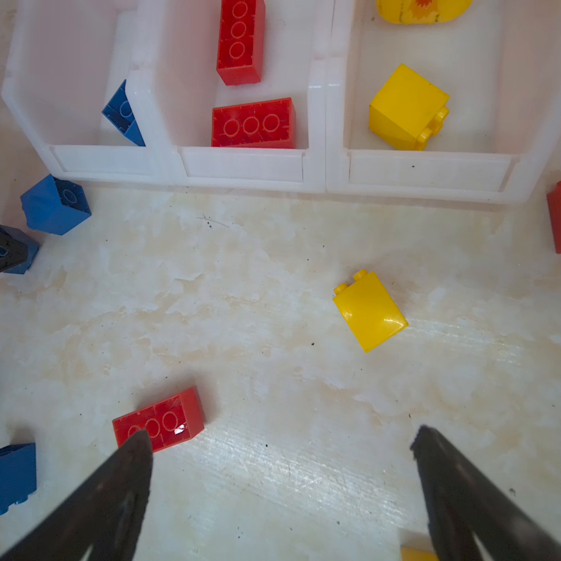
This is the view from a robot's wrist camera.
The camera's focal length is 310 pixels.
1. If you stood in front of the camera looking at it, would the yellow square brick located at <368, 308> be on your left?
Yes.
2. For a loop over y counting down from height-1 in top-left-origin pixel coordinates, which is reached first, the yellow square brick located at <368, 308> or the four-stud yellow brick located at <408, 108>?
The yellow square brick.
